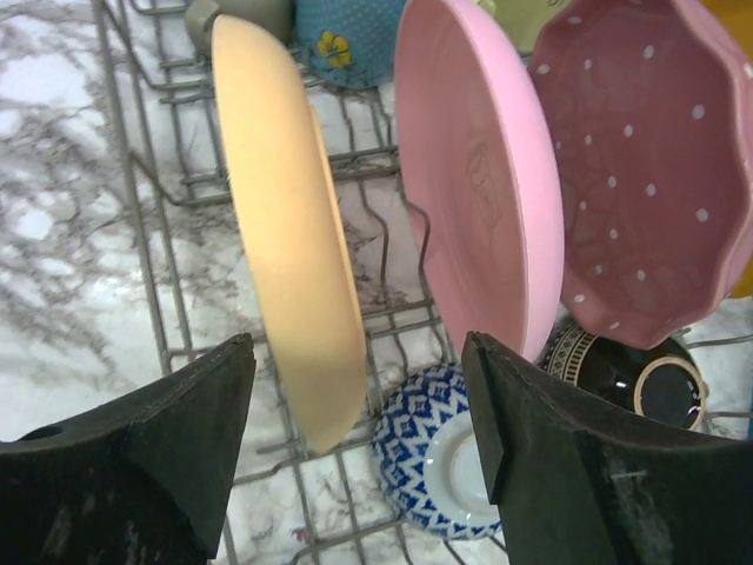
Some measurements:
Prompt: how far ahead of the gripper tips is the plain yellow plate @ (278, 165) along its axis
(Unit: centimetres) Leave out the unit.
Response: 3.6

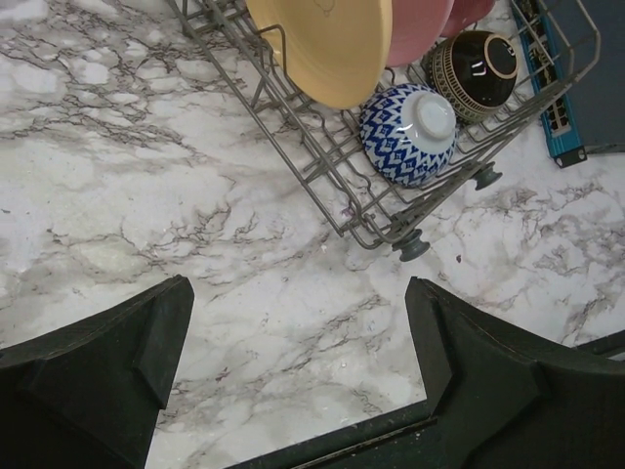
Prompt: how far ahead of the gripper tips is the plain yellow plate @ (337, 38) along its axis
(Unit: centimetres) Leave out the unit.
Response: 25.4

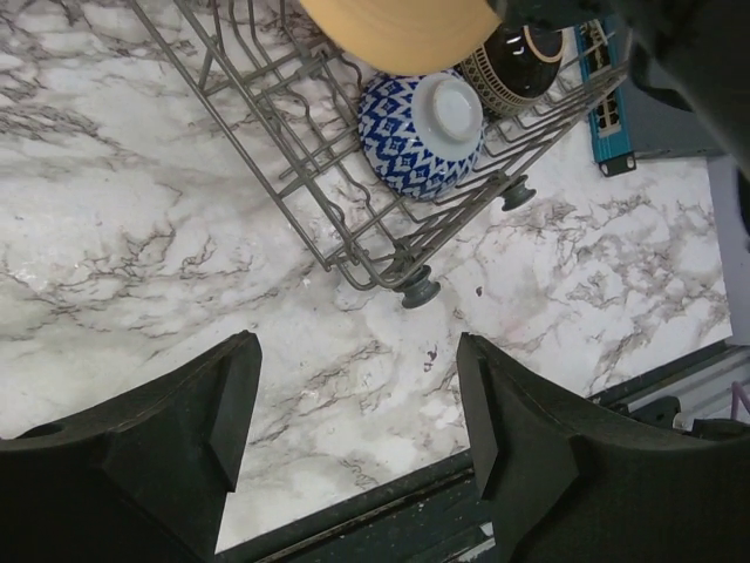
Prompt: how far ahead of the gripper tips is the plain yellow plate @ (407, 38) along its axis
(Unit: centimetres) Leave out the unit.
Response: 20.8

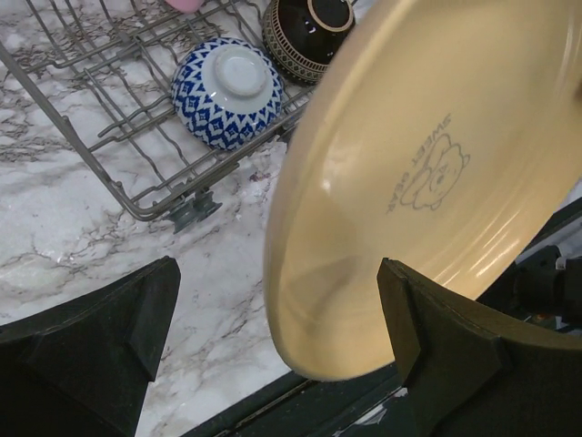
Prompt: how far ahead of the gripper tips is the plain yellow plate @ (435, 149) along its axis
(Unit: centimetres) Leave out the unit.
Response: 3.4

